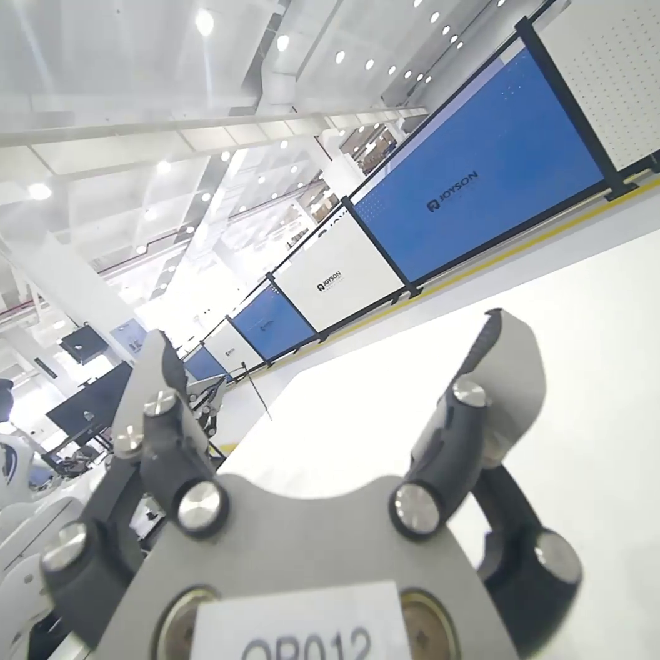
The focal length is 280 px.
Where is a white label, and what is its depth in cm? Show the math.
Pixel: (356, 622)
Edge pixels: (196, 620), (402, 620)
Span in pixels = 402 - 196 = 206 px
Real span: about 3.2 cm
Distance from the camera = focal length * real span / span in pixels = 280 * 3.2 / 206 = 4.3 cm
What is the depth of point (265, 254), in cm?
541.6
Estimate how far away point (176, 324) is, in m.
4.764
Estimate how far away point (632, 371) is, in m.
0.232
